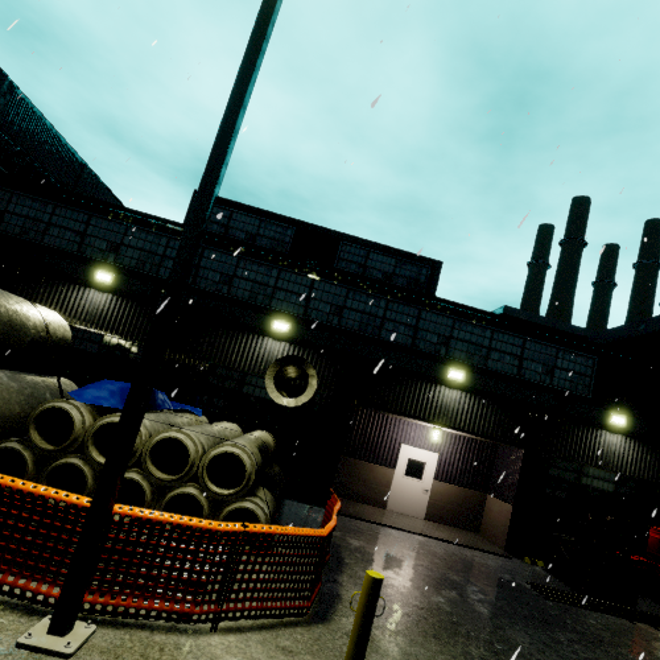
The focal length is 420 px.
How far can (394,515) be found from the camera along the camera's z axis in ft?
47.7

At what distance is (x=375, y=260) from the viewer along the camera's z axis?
18273 millimetres

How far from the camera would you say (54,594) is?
4.50 m

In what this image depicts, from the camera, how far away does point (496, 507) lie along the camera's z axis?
571 inches

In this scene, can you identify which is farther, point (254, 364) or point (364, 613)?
point (254, 364)

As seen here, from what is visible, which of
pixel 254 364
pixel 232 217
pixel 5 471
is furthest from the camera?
pixel 232 217

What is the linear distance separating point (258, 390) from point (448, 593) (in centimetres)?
824

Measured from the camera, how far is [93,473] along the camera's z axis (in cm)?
786

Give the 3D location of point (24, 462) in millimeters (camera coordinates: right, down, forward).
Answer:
(-6297, 2778, 8821)

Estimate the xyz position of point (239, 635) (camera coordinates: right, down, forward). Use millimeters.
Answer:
(-1103, 3767, 4991)

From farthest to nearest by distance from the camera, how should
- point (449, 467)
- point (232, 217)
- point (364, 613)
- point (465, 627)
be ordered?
point (232, 217) → point (449, 467) → point (465, 627) → point (364, 613)

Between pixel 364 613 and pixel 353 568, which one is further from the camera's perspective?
pixel 353 568

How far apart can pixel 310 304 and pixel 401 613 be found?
32.4 ft

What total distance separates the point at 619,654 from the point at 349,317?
1087cm

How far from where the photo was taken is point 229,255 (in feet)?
48.8

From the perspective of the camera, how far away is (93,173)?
3162 centimetres

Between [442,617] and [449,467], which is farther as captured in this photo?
[449,467]

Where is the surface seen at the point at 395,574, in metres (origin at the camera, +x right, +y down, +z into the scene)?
(1.40, 5.22, 8.59)

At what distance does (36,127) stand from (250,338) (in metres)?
21.7

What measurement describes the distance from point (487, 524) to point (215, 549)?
1292 centimetres

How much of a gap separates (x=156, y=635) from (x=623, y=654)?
8.42m

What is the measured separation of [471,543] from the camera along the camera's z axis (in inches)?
522

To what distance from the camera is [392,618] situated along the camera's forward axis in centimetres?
649
